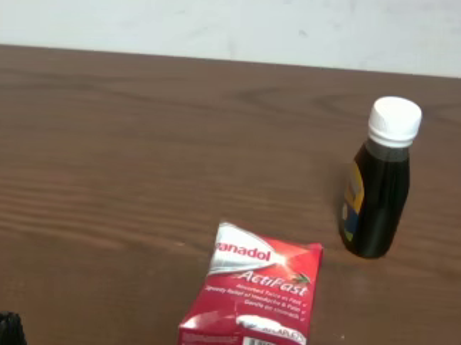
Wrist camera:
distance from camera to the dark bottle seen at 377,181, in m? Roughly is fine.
That's 0.29 meters.
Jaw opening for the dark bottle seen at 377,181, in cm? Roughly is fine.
About 4 centimeters, judging by the image.
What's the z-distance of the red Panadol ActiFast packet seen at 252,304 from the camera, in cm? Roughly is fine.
About 25 centimeters.
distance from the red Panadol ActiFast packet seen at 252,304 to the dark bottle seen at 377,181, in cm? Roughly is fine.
It comes to 11 centimeters.
